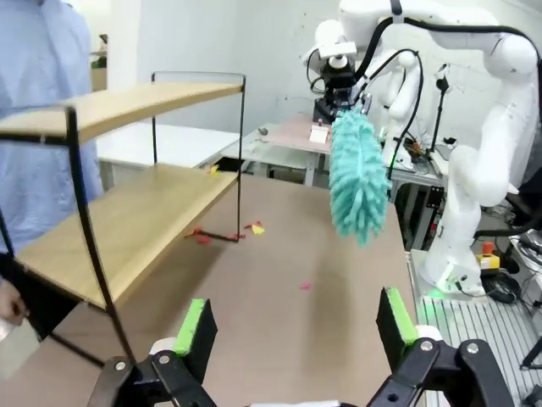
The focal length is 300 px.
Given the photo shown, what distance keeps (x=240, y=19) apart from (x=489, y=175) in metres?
3.17

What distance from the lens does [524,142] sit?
2190 millimetres

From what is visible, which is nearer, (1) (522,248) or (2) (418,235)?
(1) (522,248)

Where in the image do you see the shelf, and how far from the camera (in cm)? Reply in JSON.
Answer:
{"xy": [118, 213], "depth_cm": 43.9}

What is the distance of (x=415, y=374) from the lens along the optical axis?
8.2 centimetres

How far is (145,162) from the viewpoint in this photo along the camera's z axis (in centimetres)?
110.2

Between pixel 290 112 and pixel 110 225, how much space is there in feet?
10.12

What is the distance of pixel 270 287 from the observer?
1.866 feet

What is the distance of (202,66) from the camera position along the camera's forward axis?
2.43 m

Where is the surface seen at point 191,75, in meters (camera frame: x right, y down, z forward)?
(-0.714, -1.198, 2.307)

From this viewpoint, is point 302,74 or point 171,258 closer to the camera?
point 171,258

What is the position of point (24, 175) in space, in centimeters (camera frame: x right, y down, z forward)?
(-50.6, -8.8, 46.1)

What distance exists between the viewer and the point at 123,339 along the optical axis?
0.956ft

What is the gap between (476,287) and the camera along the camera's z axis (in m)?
0.76

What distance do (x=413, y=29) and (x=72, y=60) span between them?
316.4 cm

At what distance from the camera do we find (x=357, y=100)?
596 millimetres

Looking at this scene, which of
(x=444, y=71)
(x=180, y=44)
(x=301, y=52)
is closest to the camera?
(x=444, y=71)

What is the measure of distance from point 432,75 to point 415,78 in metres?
1.64
